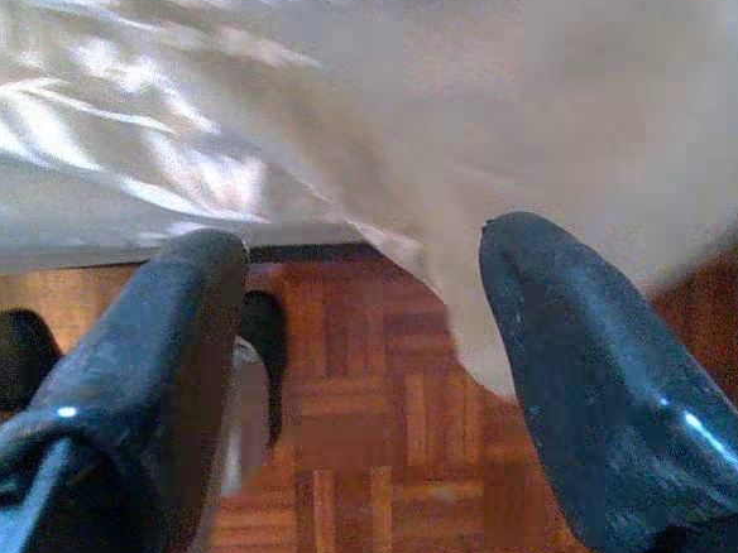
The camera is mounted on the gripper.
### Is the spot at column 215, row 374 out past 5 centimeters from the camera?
yes

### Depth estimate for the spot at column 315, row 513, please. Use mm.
I'd say 732 millimeters.

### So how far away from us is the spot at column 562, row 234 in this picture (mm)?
It's roughly 82 millimeters from the lens.

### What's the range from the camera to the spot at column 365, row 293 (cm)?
Around 70.6 centimeters.

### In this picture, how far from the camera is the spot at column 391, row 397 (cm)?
That's 72.1 centimeters.

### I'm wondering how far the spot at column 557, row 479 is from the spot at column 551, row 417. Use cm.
Just about 0.9 centimeters.

